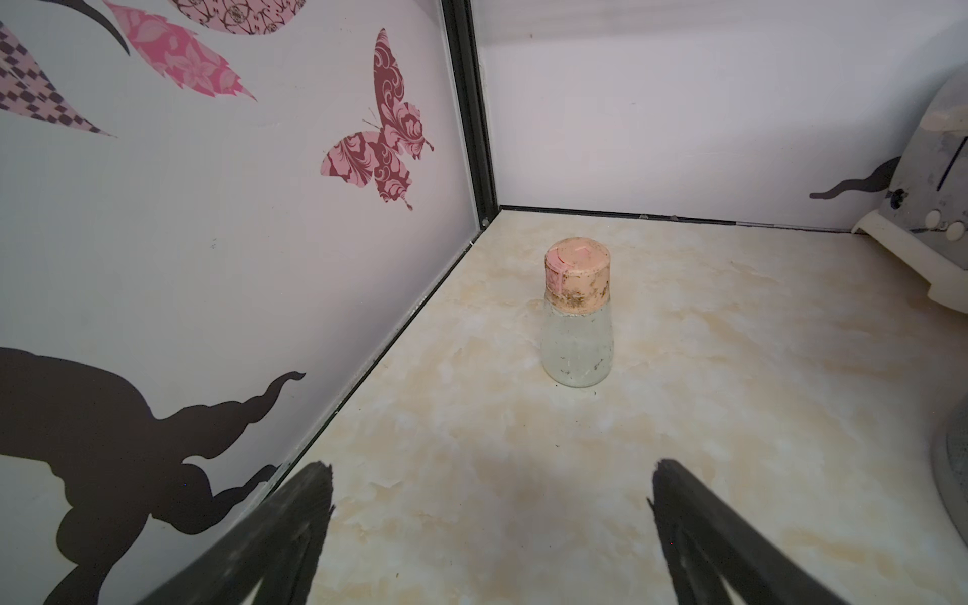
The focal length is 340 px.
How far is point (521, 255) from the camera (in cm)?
45.4
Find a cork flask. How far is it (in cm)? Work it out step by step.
Position in the image: (578, 314)
Edge pixels: (577, 237), (577, 387)
Apparent size = 387 - 237 = 150 px
Real size: about 11.6 cm
Distance from the camera = focal length * real size / apparent size = 340 * 11.6 / 150 = 26.3 cm
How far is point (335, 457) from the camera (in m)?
0.27
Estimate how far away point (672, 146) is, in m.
0.45
